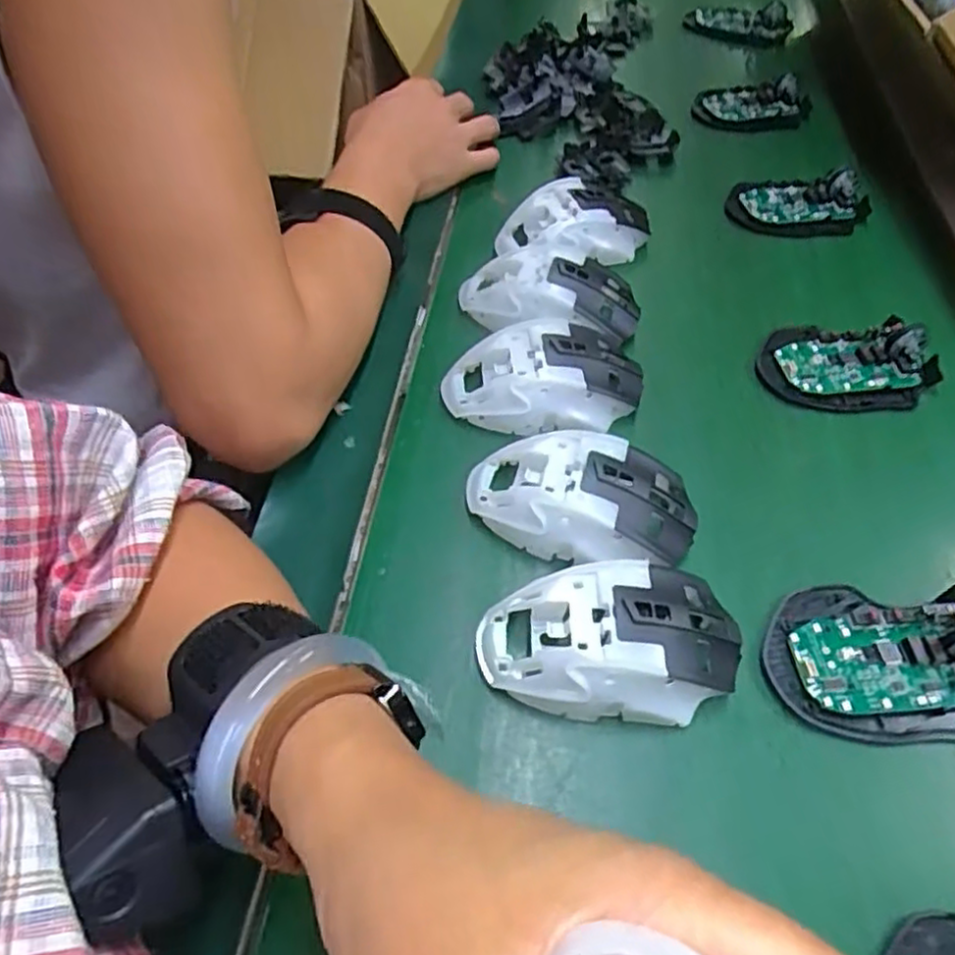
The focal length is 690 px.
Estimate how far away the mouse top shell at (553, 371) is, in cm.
39.4
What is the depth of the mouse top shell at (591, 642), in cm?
30.4
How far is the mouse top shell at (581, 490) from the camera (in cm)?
35.0
